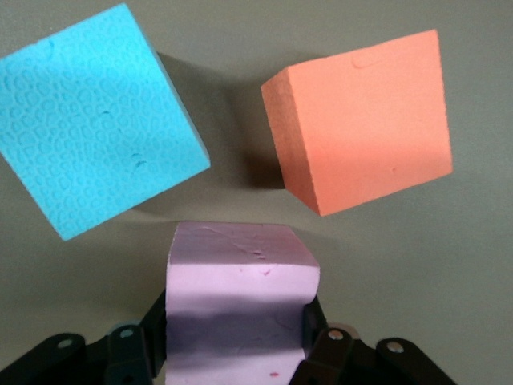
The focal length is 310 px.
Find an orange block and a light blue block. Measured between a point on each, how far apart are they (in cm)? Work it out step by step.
Orange block: pixel (357, 116), depth ≈ 12.0 cm
Light blue block: pixel (98, 134), depth ≈ 10.5 cm
Offset across the image ≈ 9.3 cm
Depth offset = 12.0 − 10.5 = 1.5 cm
Straight-line distance = √(offset across the image² + depth offset²) = √(9.3² + 1.5²) = 9.4 cm
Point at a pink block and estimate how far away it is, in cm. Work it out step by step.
Position in the image: (243, 281)
Edges: (166, 303), (306, 303)
Size in pixels = 306 − 166 = 140 px
Physical size ≈ 6.0 cm
Distance from the camera = focal length × physical size ÷ size in pixels = 310 × 6.0 ÷ 140 = 13.3 cm
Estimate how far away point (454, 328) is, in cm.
22.9
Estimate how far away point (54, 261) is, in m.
0.170
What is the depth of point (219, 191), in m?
0.178
